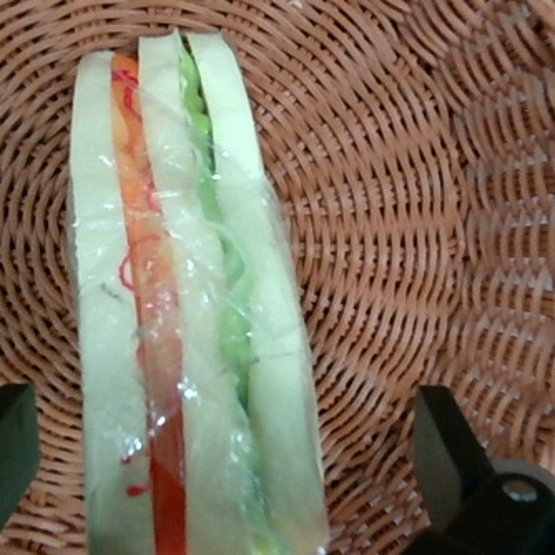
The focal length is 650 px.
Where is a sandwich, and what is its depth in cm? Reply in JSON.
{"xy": [188, 314], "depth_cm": 13.8}
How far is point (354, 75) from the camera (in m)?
0.219
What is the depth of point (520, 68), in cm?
19.6
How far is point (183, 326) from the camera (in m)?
0.136
